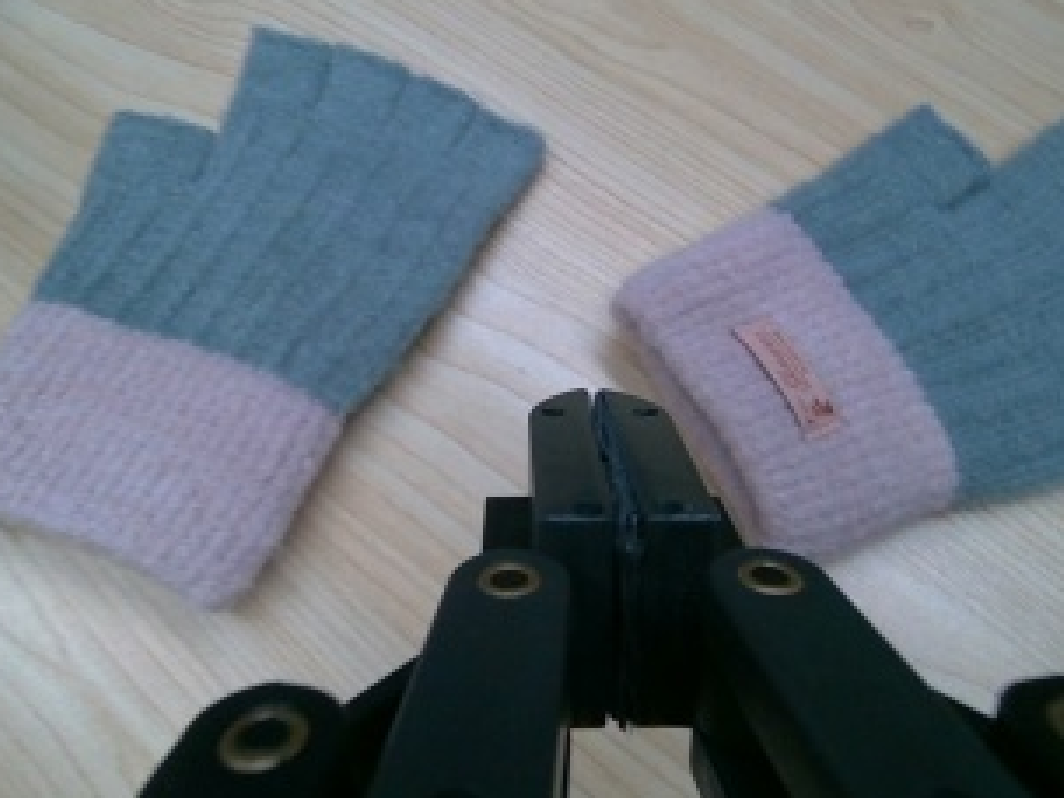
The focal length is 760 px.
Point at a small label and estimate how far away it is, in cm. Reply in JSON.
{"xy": [810, 400], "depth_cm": 17.4}
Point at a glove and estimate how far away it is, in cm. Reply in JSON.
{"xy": [257, 267], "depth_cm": 19.3}
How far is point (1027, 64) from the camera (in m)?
0.239
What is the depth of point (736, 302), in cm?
18.4
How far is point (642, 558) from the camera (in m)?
0.077
